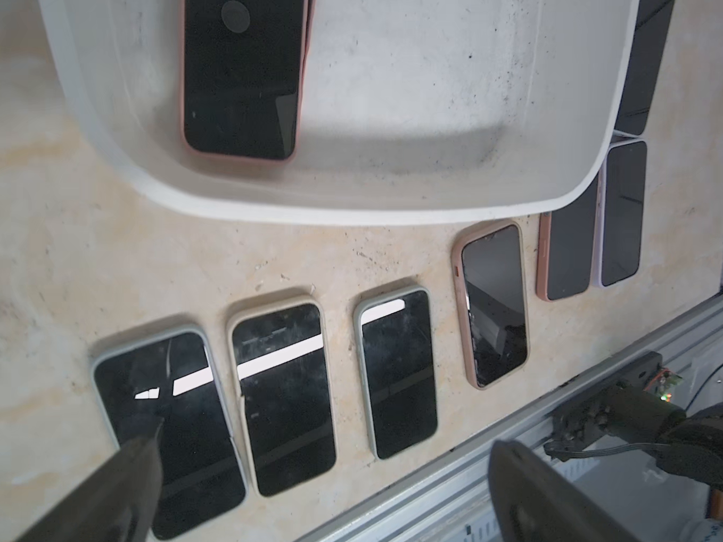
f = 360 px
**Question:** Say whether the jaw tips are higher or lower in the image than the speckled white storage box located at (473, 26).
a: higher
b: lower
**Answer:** b

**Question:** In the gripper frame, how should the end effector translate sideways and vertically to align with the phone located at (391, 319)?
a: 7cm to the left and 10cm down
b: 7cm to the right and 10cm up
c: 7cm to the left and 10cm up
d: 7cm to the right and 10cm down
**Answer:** d

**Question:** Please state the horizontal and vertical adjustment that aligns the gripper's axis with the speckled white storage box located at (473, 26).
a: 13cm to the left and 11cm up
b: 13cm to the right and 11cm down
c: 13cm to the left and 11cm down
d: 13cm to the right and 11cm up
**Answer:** d

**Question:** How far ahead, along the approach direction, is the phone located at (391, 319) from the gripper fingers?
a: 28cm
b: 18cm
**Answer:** b

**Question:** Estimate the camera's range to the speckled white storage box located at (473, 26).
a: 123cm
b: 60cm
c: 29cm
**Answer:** c

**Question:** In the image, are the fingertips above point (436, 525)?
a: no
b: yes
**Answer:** b

